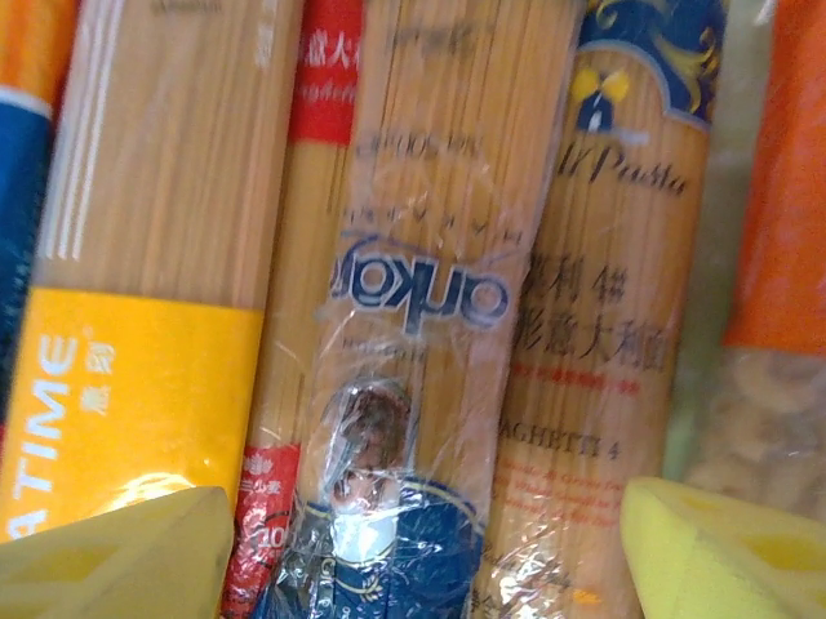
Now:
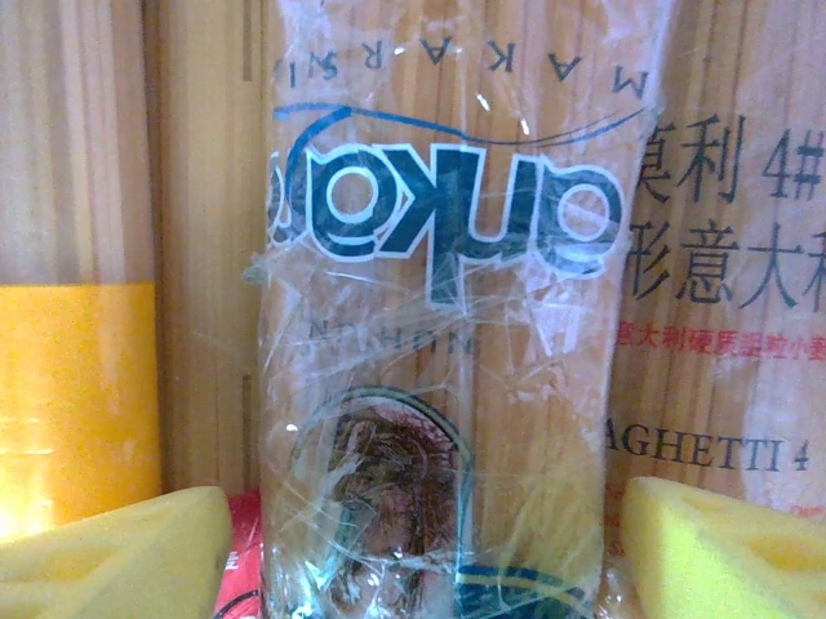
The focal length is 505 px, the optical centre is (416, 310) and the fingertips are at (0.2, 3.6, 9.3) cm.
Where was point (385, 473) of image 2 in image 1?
[372, 422]
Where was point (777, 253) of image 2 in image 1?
[599, 330]
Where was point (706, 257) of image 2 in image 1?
[561, 329]
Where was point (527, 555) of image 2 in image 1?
[442, 476]
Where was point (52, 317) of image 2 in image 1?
[213, 324]
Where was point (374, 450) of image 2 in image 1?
[368, 409]
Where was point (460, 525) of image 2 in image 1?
[407, 453]
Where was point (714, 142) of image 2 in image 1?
[567, 269]
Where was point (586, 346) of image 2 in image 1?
[483, 366]
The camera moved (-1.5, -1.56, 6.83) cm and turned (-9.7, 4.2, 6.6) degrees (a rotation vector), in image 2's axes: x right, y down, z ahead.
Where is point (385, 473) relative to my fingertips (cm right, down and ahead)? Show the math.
Match in image 1: (372, 422)
Lens distortion: small
With the camera's turn undone = (372, 422) rotated by (9.7, -4.2, -6.6) degrees = (344, 342)
Shift in y = 342 − 473 = -131 px
Pixels from centre = 342 − 310 = 32 px
Depth = (focal length × move down − pixels from centre × move ahead) / shift = (505 × (-1.56) − 32 × 6.83) / (-131) = (-787.8 − 218.56) / (-131) = -1006.36 / (-131) = 7.7 cm
Right of the camera = (x − centre x) × depth / focal length = (385 − 416) × 7.7 / 505 = -0.5 cm
Down from the camera = (y − centre y) × depth / focal length = (473 − 310) × 7.7 / 505 = 2.5 cm
From the fingertips = (right, down, depth) − fingertips = (-0.5, 2.5, 7.7) − (0.2, 3.6, 9.3) = (-0.7, -1.1, -1.6) cm
Between the fingers? maybe
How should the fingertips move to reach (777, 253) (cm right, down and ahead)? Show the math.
Match in image 1: (599, 330)
Lens distortion: small
With the camera's turn undone = (599, 330) rotated by (9.7, -4.2, -6.6) degrees = (556, 226)
Shift in x = 556 − 777 = -221 px
Pixels from centre = 556 − 416 = 140 px
Depth = (focal length × move right − pixels from centre × move ahead) / shift = (505 × (-1.5) − 140 × 6.83) / (-221) = (-757.5 − 956.2) / (-221) = -1713.7 / (-221) = 7.8 cm
Right of the camera = (x − centre x) × depth / focal length = (777 − 416) × 7.8 / 505 = 5.6 cm
Down from the camera = (y − centre y) × depth / focal length = (253 − 310) × 7.8 / 505 = -0.9 cm
From the fingertips = (right, down, depth) − fingertips = (5.6, -0.9, 7.8) − (0.2, 3.6, 9.3) = (5.4, -4.5, -1.5) cm
Between the fingers? no
